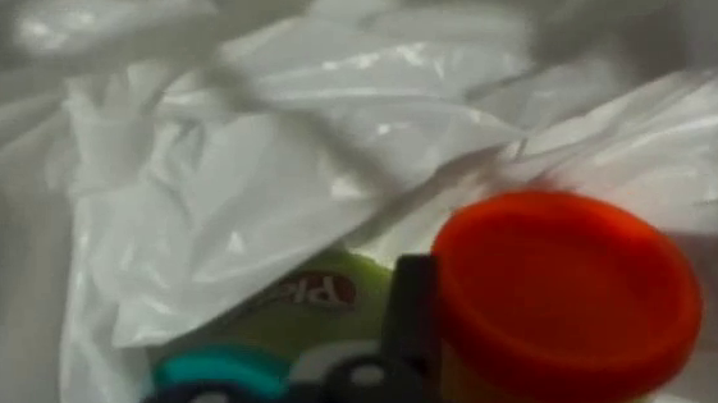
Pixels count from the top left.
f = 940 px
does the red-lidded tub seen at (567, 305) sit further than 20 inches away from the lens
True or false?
false
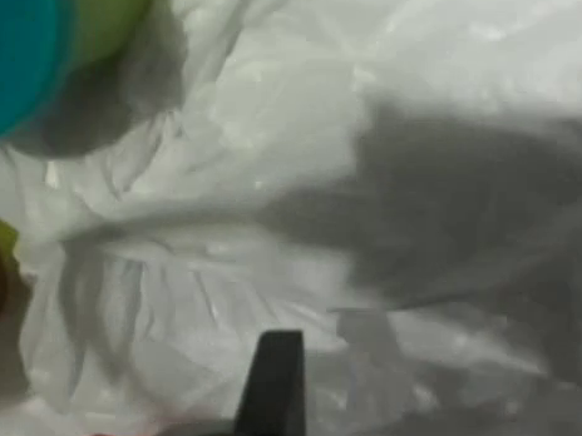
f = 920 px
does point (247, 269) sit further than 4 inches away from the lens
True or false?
true
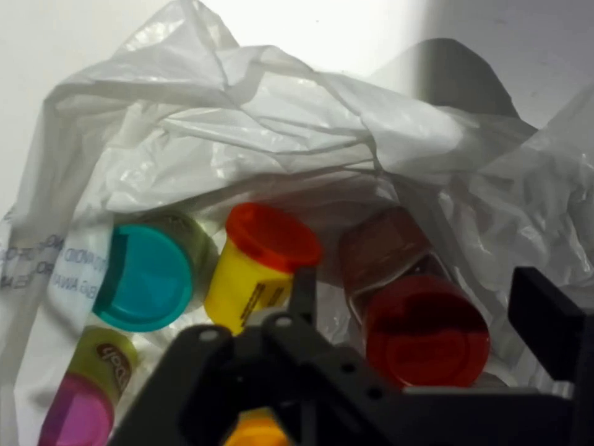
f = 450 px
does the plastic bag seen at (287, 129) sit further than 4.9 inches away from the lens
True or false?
true
